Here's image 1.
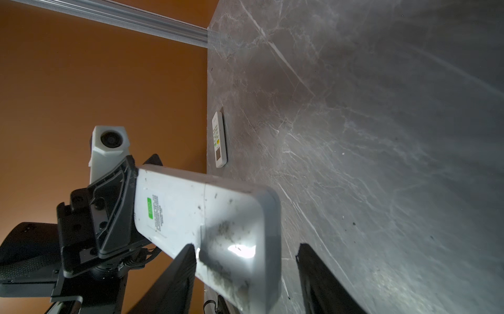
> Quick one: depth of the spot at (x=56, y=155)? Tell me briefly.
49 centimeters.
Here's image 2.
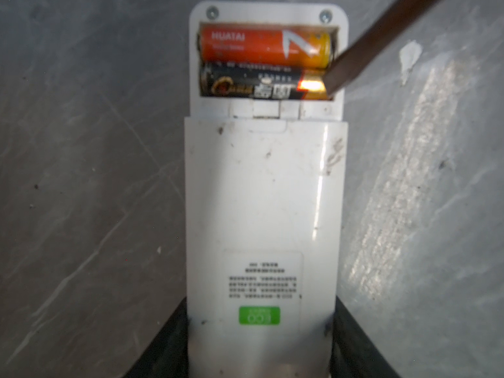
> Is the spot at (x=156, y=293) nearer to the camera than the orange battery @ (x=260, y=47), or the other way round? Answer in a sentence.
The orange battery @ (x=260, y=47) is in front.
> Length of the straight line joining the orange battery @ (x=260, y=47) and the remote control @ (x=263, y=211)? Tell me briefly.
5 centimeters or so.
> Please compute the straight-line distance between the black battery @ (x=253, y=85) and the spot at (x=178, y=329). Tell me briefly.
Straight line: 8 centimeters.
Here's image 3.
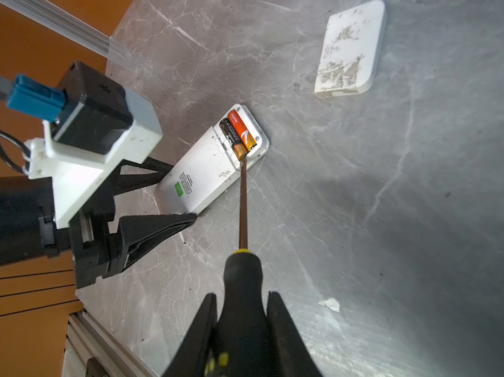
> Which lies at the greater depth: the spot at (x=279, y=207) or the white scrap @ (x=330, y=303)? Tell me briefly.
Probably the spot at (x=279, y=207).
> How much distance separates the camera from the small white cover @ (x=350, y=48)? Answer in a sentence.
It's roughly 14 centimeters from the lens.
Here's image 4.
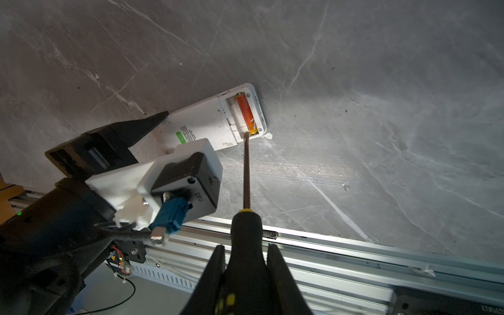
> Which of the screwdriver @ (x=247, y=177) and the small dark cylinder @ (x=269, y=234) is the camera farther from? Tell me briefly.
the small dark cylinder
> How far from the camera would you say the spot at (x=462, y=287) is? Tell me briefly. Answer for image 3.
Approximately 11 centimeters.
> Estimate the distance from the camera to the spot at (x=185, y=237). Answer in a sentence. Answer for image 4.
It's roughly 30 centimeters from the lens.
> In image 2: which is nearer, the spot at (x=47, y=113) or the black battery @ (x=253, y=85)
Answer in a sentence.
The black battery @ (x=253, y=85) sits closer.
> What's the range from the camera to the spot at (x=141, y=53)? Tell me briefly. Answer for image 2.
9 centimeters from the camera.
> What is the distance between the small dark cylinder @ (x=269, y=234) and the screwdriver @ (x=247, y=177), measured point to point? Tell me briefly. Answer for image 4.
16 centimeters
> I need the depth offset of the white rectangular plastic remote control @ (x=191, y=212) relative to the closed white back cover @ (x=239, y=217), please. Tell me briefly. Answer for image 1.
Roughly 2 centimeters farther from the camera.
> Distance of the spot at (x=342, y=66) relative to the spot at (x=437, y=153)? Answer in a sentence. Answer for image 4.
They're about 12 centimeters apart.
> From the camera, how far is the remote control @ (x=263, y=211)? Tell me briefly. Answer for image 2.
7 centimeters, roughly.
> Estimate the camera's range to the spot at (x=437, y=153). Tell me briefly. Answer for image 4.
Depth: 17 centimeters.
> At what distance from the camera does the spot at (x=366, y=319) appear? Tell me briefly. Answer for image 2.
Close to 9 centimeters.
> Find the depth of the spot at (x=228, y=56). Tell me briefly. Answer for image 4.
Depth: 19 centimeters.
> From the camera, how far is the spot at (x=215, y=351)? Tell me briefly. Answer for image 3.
Roughly 7 centimeters from the viewpoint.
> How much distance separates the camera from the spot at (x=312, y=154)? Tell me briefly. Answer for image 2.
7 centimeters from the camera.
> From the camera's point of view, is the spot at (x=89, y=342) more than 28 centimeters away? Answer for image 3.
Yes.
